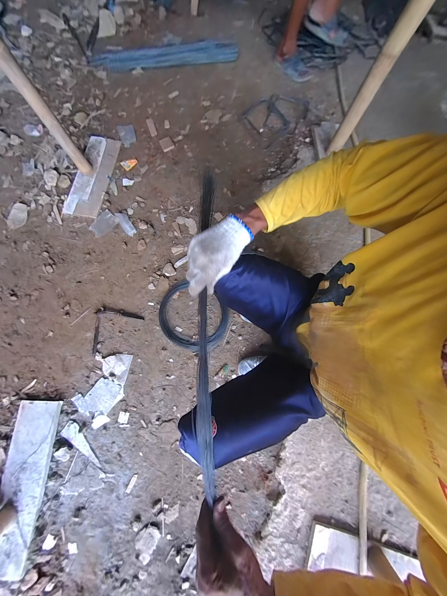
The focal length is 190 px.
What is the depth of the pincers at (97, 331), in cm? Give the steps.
Opposite edges: (91, 354), (143, 316)
Actual span ~ 28.4 cm
Span in the image = sqrt((143 - 91)**2 + (354 - 316)**2) = 64 px
Distance = focal length * actual span / span in the image = 190 * 28.4 / 64 = 84.3 cm
